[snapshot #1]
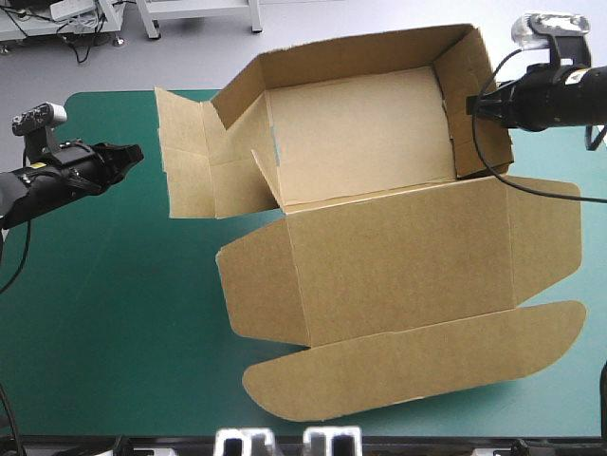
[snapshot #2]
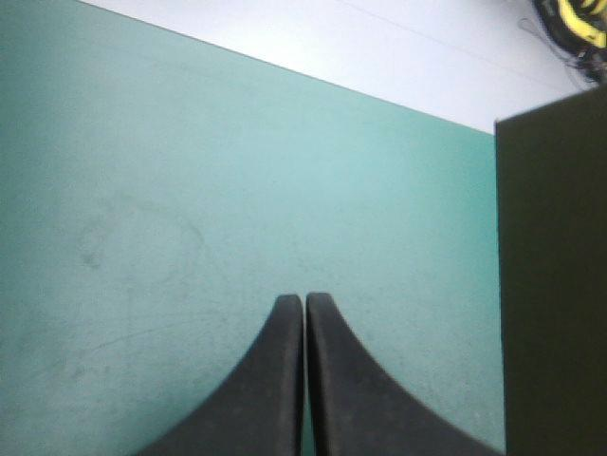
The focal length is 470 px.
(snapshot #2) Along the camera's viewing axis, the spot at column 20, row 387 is 30cm out.
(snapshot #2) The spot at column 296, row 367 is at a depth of 9cm.
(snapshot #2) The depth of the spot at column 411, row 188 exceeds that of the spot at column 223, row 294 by 17cm.
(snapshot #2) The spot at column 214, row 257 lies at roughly 41cm from the camera.
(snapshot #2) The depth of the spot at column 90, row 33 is 45cm.
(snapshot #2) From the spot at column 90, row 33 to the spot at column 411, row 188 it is 38cm.
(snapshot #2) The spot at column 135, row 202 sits 40cm from the camera.
